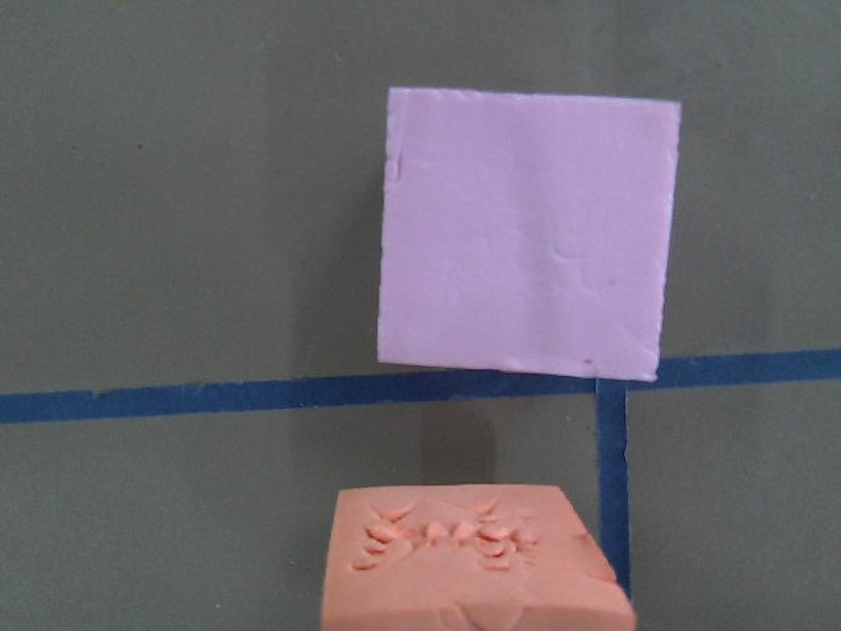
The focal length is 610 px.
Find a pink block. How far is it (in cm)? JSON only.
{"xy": [527, 216], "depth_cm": 13.1}
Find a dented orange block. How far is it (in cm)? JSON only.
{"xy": [471, 558], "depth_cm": 13.0}
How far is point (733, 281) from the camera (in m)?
0.190
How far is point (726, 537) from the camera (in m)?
0.199
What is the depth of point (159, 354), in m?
0.197
